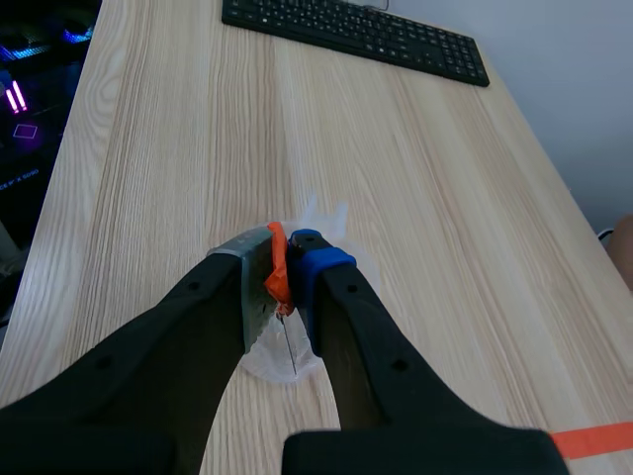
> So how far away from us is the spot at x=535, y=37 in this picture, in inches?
25.8 in.
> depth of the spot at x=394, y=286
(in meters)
0.353 m.
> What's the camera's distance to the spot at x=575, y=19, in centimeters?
61.4 cm.
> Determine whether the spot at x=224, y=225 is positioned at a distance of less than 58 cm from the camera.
Yep.
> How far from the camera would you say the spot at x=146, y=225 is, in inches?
12.3 in.
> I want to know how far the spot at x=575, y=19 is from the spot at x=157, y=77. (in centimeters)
64.3 cm.
